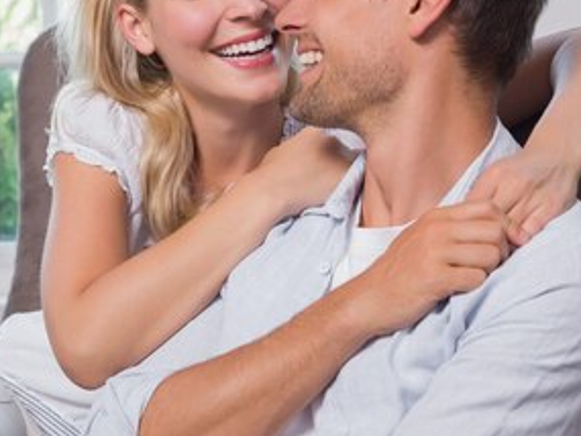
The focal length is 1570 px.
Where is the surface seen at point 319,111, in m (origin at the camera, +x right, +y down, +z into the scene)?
(0.03, -0.11, 1.69)

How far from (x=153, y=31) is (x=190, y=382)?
0.66 m

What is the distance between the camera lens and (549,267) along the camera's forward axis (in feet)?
4.71

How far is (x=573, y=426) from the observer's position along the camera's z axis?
1426 millimetres

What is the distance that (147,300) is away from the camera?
6.00ft

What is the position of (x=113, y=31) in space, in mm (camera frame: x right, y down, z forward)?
(-247, -260, 2190)

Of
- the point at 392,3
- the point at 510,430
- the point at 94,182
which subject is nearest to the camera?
the point at 510,430

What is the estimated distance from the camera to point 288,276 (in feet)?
5.76

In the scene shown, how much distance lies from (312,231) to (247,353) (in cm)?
26

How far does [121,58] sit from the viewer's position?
7.18 feet

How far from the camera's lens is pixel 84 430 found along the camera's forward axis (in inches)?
73.1

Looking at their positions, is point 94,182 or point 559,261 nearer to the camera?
point 559,261

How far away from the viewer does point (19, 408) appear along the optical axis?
2120 mm

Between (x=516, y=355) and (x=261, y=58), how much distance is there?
2.44ft

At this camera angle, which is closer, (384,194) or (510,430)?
(510,430)

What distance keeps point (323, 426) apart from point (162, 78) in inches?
31.3

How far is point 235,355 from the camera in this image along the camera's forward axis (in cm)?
158

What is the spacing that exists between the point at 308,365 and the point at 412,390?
104 millimetres

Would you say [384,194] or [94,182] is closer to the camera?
[384,194]

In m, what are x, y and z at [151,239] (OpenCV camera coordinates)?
(-0.19, 0.03, 2.12)

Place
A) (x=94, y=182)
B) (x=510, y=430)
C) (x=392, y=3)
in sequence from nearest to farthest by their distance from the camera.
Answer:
(x=510, y=430)
(x=392, y=3)
(x=94, y=182)

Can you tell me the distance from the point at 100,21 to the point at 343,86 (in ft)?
2.07

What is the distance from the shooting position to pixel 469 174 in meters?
1.64
